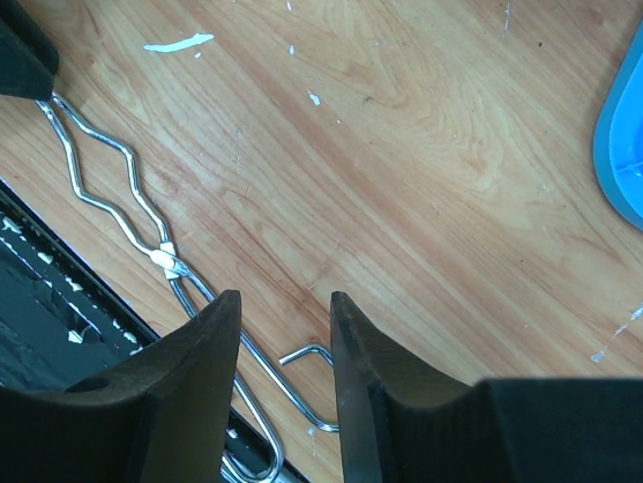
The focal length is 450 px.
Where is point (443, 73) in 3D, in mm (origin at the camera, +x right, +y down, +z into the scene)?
(59, -81, 219)

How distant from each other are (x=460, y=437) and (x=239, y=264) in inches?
7.42

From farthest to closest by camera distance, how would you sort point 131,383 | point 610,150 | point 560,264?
point 560,264 → point 610,150 → point 131,383

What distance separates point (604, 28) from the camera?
0.221 m

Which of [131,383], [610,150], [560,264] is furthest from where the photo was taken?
[560,264]

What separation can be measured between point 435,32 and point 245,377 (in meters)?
0.193

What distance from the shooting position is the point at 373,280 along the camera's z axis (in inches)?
8.74

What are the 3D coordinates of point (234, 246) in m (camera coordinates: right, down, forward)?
(-0.043, 0.003, 0.220)

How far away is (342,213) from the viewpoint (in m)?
0.221

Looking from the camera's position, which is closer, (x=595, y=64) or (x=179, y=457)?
(x=179, y=457)

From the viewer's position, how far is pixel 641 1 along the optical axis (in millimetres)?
221

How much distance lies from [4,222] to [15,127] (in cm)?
4.7

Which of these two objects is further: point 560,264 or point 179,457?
point 560,264

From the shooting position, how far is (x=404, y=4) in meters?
0.218

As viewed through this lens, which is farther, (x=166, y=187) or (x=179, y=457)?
(x=166, y=187)

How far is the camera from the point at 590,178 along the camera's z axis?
22.3 centimetres

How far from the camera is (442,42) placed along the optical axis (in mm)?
219

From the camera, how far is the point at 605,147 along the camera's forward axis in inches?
8.16

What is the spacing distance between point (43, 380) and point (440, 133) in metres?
0.233

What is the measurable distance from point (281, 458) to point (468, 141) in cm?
18.2

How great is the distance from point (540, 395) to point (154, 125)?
0.717ft

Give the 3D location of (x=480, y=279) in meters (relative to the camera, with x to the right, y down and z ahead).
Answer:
(0.078, 0.018, 0.224)

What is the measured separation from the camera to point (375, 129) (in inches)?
8.65
